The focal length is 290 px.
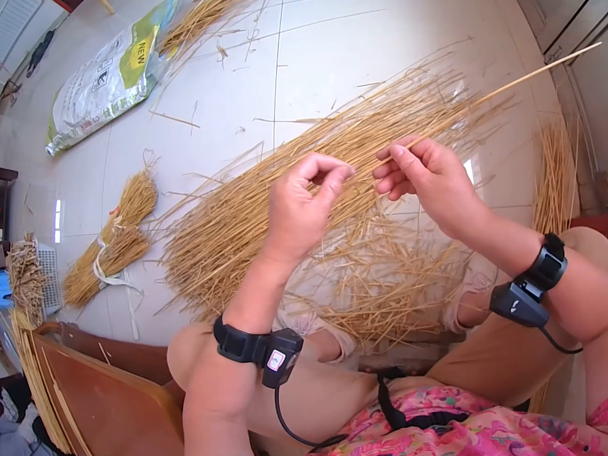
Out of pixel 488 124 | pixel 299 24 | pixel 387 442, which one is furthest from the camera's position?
pixel 299 24

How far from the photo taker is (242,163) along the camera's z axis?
30.71 inches

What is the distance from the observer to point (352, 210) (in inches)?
27.16

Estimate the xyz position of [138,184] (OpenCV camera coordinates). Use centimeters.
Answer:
(-54.6, -13.3, 80.8)

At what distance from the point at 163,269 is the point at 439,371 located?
816 millimetres

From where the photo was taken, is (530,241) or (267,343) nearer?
(530,241)

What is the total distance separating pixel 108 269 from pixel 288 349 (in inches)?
35.14

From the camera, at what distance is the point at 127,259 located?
2.780ft

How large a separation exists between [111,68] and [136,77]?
0.186m

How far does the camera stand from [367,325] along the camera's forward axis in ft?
2.137

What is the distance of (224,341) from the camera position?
0.282 m

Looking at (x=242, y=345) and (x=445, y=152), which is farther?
(x=242, y=345)

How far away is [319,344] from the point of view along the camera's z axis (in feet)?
1.842

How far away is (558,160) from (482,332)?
0.581m

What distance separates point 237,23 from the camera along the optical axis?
83.8 cm

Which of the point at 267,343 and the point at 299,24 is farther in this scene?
the point at 299,24

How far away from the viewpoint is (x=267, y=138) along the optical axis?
770 millimetres

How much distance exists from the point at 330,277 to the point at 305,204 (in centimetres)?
44.1

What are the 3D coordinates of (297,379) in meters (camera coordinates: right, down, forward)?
(-0.018, 0.235, 0.401)

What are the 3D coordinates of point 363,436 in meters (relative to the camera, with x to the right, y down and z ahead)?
(0.070, 0.295, 0.316)

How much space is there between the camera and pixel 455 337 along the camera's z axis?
1.928 feet

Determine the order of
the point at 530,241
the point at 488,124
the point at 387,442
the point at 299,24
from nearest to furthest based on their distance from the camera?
1. the point at 530,241
2. the point at 387,442
3. the point at 488,124
4. the point at 299,24

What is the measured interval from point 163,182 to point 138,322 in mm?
498
